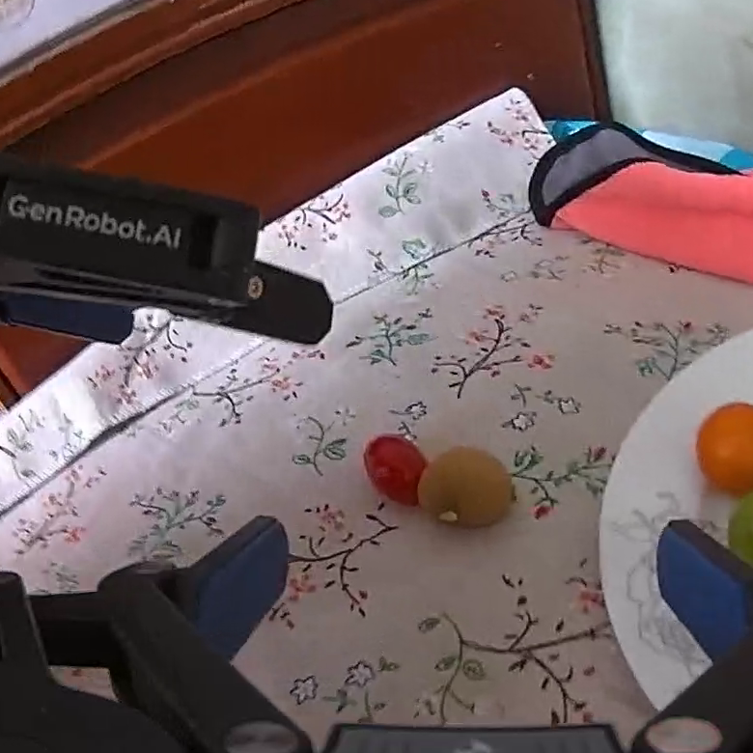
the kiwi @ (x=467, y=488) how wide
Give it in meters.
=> roughly 0.03m
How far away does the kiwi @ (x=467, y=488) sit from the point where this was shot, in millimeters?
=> It's 230mm away.
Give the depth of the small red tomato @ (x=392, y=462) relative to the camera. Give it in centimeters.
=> Roughly 25cm from the viewpoint.
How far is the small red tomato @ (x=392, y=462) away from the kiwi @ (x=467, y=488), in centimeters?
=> I'd say 3cm.
